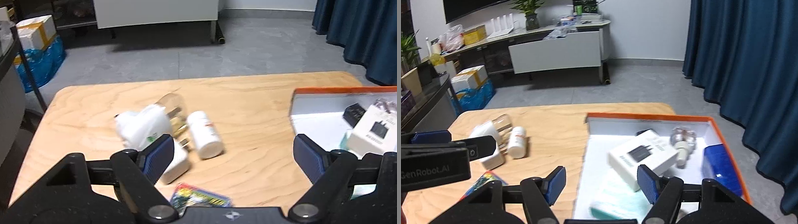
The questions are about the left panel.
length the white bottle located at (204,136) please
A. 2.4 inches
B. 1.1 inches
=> A. 2.4 inches
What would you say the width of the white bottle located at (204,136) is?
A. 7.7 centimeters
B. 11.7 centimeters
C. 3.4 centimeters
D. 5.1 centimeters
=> C. 3.4 centimeters
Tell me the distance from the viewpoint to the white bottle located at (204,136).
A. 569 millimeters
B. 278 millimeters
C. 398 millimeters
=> B. 278 millimeters
